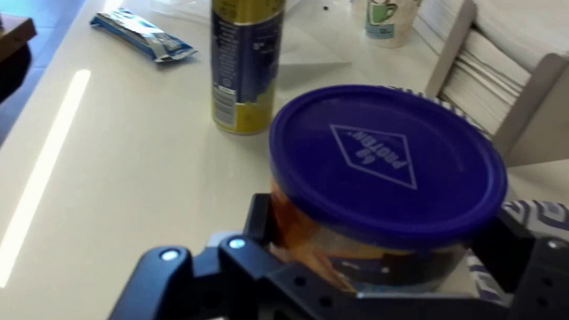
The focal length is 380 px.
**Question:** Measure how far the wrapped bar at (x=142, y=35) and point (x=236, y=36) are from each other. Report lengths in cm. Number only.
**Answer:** 19.5

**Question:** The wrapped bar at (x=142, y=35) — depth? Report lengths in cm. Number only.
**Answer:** 43.1

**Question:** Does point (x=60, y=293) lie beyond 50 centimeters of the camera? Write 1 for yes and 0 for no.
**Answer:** 0

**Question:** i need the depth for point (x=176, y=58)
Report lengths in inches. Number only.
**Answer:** 17.0

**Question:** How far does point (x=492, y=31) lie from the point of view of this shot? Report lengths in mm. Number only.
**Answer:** 363

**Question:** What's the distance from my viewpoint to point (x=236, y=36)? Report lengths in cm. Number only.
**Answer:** 28.5

